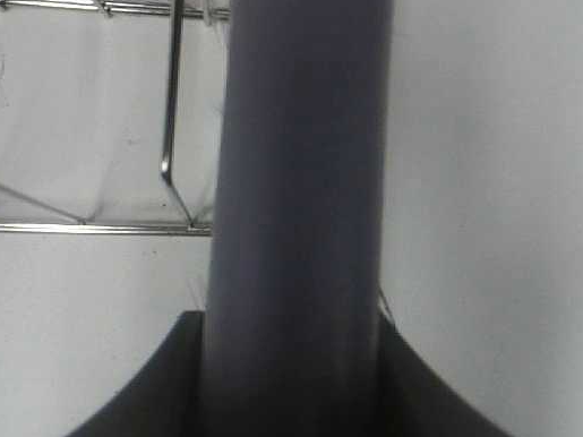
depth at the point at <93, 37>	22.3 centimeters
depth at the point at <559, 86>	24.7 centimeters
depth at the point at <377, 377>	9.2 centimeters
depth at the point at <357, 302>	9.4 centimeters
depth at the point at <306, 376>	8.7 centimeters
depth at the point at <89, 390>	21.4 centimeters
